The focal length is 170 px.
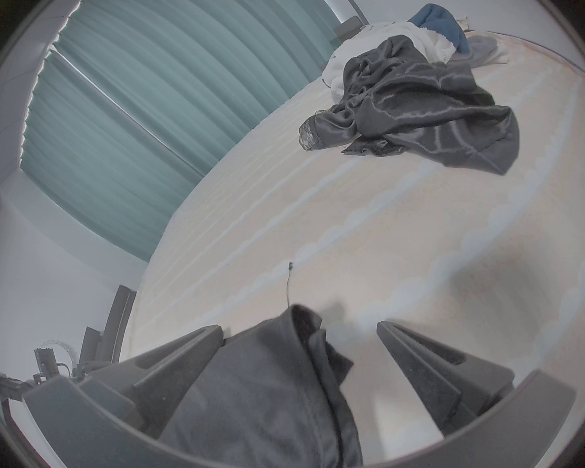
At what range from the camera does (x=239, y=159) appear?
2.021 ft

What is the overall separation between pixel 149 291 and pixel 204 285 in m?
0.522

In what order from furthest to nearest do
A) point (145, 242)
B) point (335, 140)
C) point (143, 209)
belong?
point (145, 242) > point (143, 209) > point (335, 140)

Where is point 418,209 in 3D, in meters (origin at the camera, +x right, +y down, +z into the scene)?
(0.099, -0.020, 0.116)

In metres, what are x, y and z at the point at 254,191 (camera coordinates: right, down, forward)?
(-0.074, -0.083, 0.329)

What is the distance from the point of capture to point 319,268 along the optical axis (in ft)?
0.477

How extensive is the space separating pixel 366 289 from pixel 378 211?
0.226ft

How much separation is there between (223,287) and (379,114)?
28.8 centimetres

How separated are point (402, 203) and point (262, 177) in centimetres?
28.5

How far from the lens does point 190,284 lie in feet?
0.982

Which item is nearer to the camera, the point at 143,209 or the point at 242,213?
the point at 242,213

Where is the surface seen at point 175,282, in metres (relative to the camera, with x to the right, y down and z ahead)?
(-0.294, 0.119, 0.369)

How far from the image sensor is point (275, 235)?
211mm

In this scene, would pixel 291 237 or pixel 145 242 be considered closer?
pixel 291 237

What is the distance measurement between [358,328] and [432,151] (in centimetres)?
16.3

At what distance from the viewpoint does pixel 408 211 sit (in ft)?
0.396

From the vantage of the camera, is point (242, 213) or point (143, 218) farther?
point (143, 218)

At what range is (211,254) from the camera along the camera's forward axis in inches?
11.85

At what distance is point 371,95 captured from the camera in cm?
15.1

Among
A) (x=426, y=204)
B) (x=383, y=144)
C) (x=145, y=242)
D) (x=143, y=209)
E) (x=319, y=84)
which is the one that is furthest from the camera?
(x=145, y=242)

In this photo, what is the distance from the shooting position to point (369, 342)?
91mm

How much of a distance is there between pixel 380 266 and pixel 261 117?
1.527 meters

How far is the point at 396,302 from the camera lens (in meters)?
0.094
